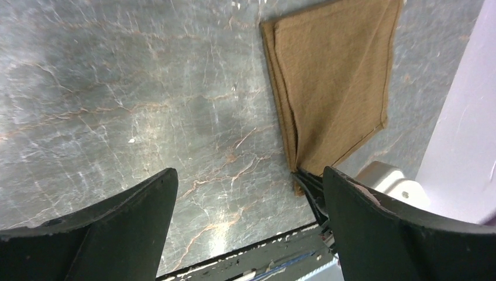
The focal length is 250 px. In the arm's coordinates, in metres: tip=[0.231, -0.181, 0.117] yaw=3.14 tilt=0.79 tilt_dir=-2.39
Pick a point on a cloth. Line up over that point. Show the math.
Cloth: at (327, 43)
Where the gripper would land: (178, 126)
Offset right in the picture: about 0.196 m
Offset up in the picture: about 0.069 m
Picture right, in the arm's axes = (cos(yaw), sin(yaw)) = (cos(3.14), sin(3.14)) = (-1.000, 0.002)
Picture up, in the arm's axes = (-sin(yaw), cos(yaw)) = (-0.002, -1.000)
Move = offset right * picture right + offset up * picture up = 0.196 * (-1.000, 0.002) + 0.069 * (-0.002, -1.000) = (-0.196, -0.069) m
Target = tip + move = (0.231, -0.181) + (-0.196, -0.069) = (0.035, -0.250) m
Length of the move = sqrt((-0.196)^2 + (-0.069)^2) = 0.208 m
Already lined up (within 0.02 m)? 0.208 >= 0.02, so no
